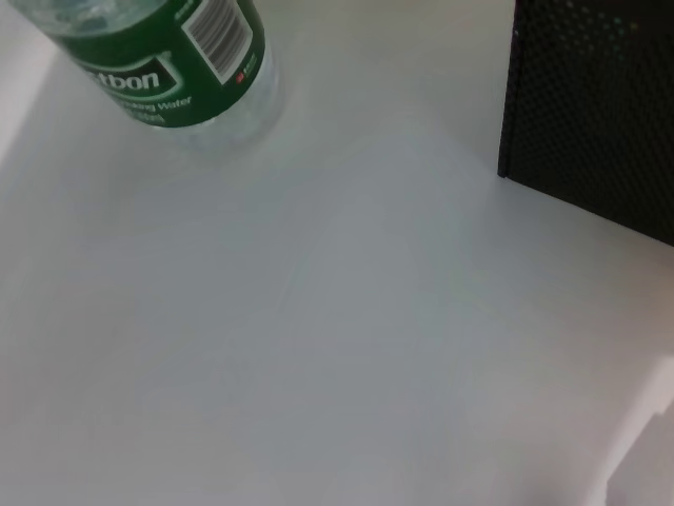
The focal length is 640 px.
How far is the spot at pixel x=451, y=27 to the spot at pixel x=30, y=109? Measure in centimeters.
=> approximately 17.8 cm
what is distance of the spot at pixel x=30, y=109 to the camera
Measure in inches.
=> approximately 10.8 in
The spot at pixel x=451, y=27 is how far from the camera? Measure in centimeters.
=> approximately 24.7 cm
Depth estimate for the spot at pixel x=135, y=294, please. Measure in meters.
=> approximately 0.240 m
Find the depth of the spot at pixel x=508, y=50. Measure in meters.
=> approximately 0.240 m
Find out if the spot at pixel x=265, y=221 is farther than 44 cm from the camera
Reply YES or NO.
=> NO
